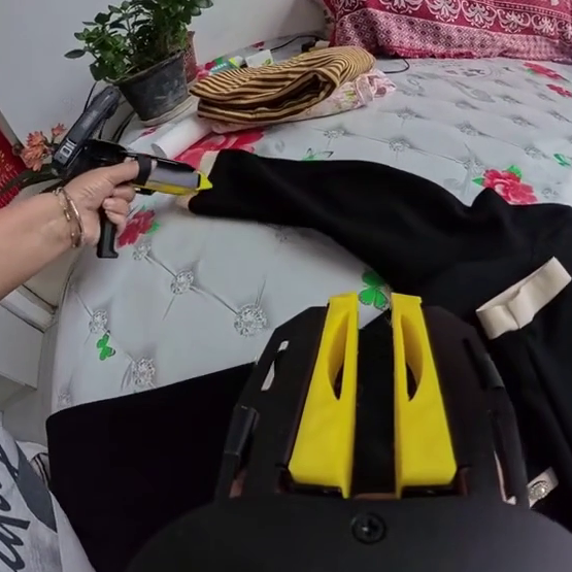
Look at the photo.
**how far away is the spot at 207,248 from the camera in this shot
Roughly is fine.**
Around 13 inches.

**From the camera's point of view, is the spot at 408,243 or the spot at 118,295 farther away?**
The spot at 118,295.

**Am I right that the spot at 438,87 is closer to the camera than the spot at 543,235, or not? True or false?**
False.

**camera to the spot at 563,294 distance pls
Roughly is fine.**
Around 6 inches.

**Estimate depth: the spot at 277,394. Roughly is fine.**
Around 3 inches.

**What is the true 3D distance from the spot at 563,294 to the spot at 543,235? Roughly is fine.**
Around 3 inches.

